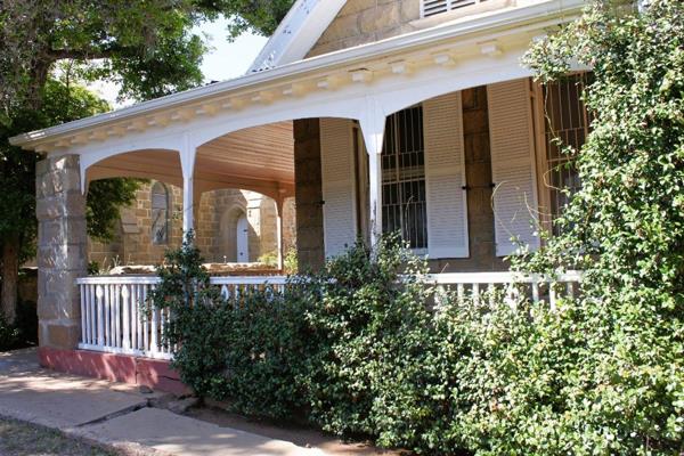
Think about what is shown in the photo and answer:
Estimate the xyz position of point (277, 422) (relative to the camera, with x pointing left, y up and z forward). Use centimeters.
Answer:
(60, -181, 557)

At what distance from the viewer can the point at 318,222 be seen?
8.03m

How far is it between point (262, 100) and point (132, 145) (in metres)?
2.12

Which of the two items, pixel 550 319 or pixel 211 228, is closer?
pixel 550 319

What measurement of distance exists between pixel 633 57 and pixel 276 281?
3552 mm

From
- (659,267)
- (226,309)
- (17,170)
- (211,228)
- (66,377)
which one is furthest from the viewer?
(211,228)

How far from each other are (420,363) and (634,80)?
242cm

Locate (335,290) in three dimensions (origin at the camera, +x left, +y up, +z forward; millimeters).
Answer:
(53, -528, 5066)

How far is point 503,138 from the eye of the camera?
261 inches

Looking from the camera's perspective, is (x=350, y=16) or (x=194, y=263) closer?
(x=194, y=263)

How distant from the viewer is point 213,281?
627cm

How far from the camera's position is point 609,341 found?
376cm

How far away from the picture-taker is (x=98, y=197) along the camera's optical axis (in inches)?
418

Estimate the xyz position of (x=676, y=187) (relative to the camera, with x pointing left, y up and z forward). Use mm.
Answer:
(-1987, 240, 3543)

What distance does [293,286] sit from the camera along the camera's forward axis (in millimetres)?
5414

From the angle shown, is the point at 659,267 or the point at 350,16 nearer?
the point at 659,267

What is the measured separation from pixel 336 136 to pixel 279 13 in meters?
6.70

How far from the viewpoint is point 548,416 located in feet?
12.7

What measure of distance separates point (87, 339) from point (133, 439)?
9.75ft

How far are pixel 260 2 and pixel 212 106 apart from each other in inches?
272

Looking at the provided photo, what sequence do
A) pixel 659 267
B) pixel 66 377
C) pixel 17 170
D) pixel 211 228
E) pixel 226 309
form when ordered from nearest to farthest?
1. pixel 659 267
2. pixel 226 309
3. pixel 66 377
4. pixel 17 170
5. pixel 211 228

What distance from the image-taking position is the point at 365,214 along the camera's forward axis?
25.3 feet

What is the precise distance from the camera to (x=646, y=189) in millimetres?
3670
